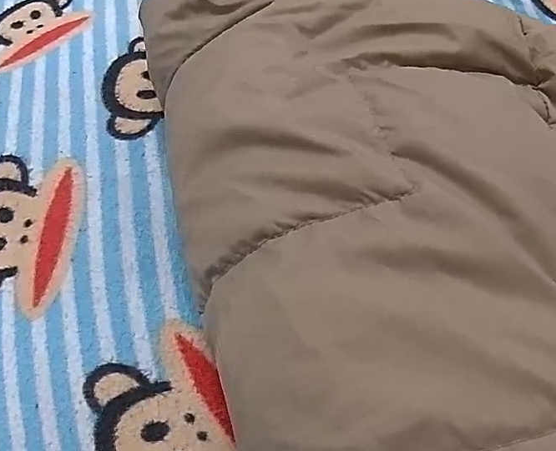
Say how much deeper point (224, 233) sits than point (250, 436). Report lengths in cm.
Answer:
2.4 cm
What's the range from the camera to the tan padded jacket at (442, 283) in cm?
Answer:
13.2 cm
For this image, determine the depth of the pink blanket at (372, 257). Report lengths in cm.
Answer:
I don't see a pink blanket.
